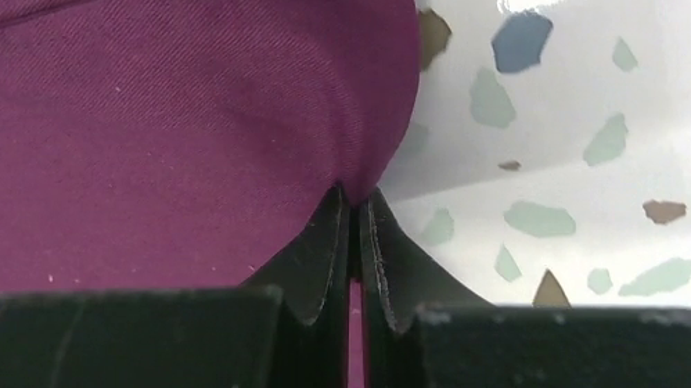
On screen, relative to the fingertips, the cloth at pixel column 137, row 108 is higher.
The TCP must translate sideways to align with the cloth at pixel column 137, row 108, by 0.053 m to the left.
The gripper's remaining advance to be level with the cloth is 0.007 m.
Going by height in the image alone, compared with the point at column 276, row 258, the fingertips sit higher.
